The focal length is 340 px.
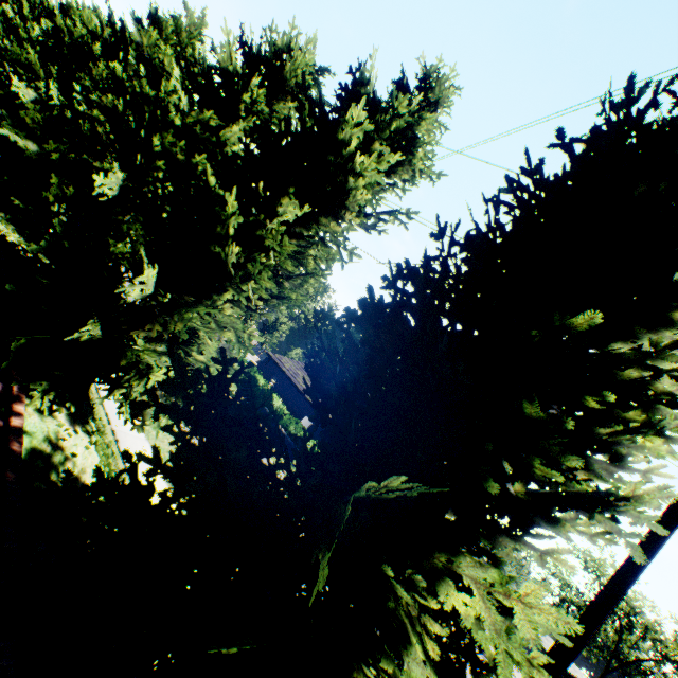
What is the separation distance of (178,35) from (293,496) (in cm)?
2259

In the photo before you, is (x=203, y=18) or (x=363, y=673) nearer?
(x=363, y=673)

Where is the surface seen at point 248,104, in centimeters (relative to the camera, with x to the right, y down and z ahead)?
(-265, -686, 991)

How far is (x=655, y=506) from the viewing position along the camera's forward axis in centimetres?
297

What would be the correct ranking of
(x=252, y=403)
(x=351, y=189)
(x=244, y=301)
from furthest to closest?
(x=351, y=189) → (x=244, y=301) → (x=252, y=403)

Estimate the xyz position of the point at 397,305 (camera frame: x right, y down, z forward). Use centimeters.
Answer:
(59, -34, 342)

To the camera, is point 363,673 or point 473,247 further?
point 473,247

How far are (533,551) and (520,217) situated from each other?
13.8 feet

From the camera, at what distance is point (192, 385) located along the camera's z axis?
358 centimetres

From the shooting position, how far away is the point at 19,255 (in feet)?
24.3

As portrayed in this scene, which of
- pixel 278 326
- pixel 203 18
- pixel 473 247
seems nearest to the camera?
pixel 473 247

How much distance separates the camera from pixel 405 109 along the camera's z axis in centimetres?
683

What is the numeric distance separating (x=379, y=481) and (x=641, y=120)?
4.61 metres

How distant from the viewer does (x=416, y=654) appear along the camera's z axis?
2.57 metres

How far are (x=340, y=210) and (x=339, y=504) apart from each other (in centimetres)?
622

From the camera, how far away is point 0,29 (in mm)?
30109

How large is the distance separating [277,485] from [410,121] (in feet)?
24.8

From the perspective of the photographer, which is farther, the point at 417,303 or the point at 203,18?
the point at 203,18

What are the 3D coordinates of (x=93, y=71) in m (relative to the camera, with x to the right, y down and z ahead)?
(-11.34, -12.37, 15.67)

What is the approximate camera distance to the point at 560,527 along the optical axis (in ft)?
11.5

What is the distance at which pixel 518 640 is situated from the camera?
371 cm

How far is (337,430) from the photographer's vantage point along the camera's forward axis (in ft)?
12.5

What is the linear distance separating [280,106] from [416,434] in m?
11.9
